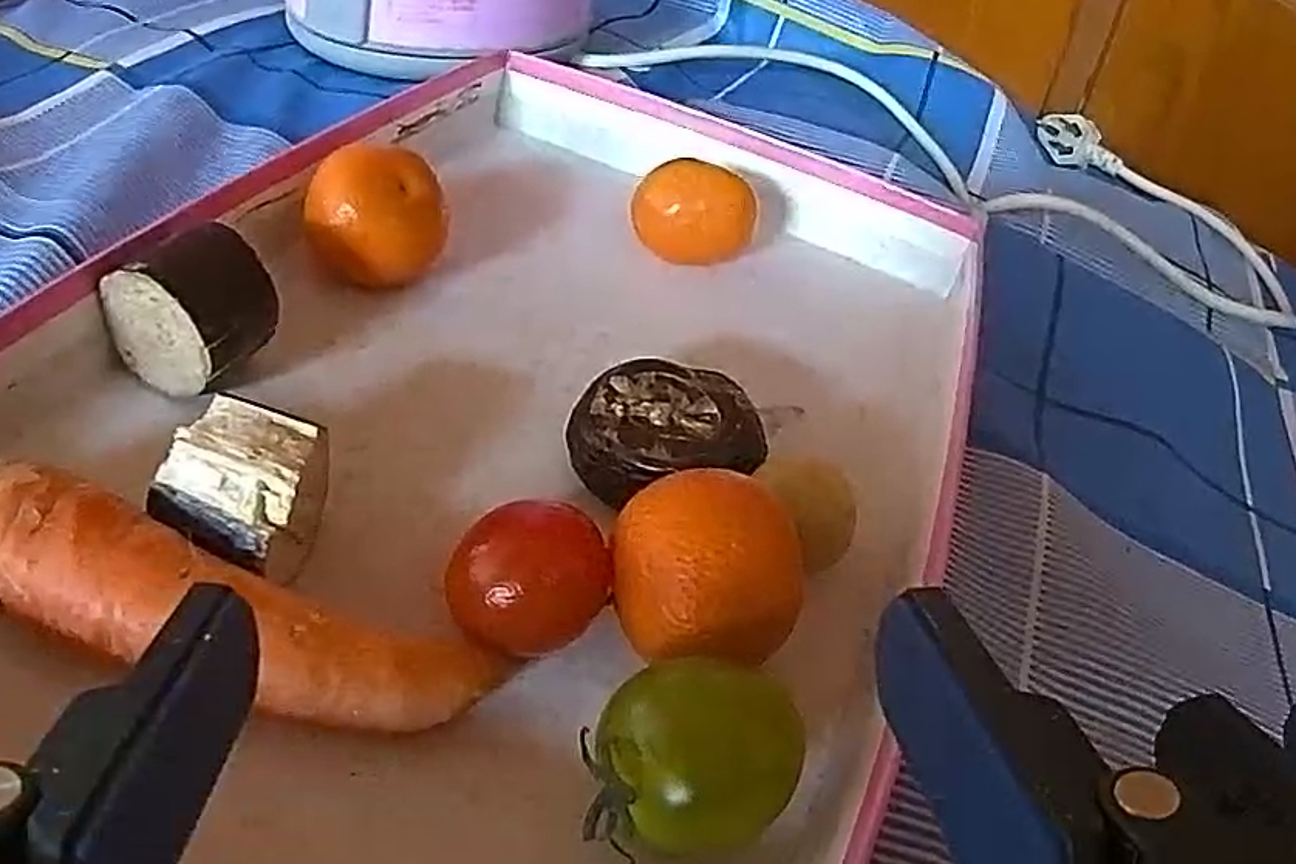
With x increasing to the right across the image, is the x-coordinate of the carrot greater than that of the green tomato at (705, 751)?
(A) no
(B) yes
(A)

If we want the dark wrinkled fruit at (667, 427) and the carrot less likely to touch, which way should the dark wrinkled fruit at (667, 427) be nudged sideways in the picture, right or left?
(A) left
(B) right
(B)

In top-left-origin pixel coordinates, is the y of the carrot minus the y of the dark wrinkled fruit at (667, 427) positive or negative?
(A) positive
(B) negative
(A)

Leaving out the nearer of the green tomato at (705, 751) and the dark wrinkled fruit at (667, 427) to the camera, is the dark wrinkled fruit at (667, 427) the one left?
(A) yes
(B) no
(A)

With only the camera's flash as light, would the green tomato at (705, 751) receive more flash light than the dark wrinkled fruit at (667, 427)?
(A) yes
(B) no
(A)

